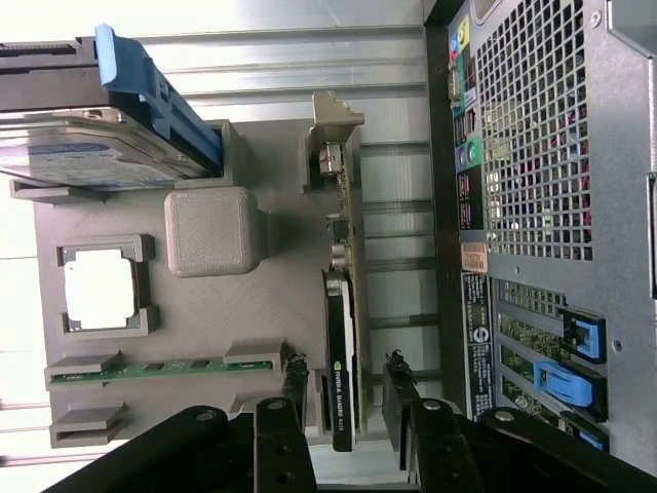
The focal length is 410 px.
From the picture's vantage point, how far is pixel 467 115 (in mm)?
237

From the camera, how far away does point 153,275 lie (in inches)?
10.57

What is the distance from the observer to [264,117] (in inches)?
10.82

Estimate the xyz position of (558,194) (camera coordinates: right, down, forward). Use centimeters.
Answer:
(8.9, -2.2, 15.5)

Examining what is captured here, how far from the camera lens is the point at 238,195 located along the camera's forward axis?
5.16 inches

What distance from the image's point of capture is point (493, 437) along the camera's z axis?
95 millimetres

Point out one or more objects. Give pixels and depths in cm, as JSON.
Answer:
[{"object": "gpu", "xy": [340, 309], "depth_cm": 19.7}]

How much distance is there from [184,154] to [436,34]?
0.595ft

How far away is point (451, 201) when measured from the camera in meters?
0.261

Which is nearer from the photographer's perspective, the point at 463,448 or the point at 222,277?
the point at 463,448

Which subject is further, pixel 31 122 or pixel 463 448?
pixel 31 122

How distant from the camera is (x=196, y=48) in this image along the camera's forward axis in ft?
0.894

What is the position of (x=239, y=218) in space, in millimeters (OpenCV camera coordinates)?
(-28, -11, 131)

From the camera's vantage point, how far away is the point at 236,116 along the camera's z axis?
0.901ft

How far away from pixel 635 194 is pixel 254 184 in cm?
20.8

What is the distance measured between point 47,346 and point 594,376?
0.308 m

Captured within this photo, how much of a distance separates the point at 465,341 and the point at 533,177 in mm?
130

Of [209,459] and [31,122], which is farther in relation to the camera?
[31,122]
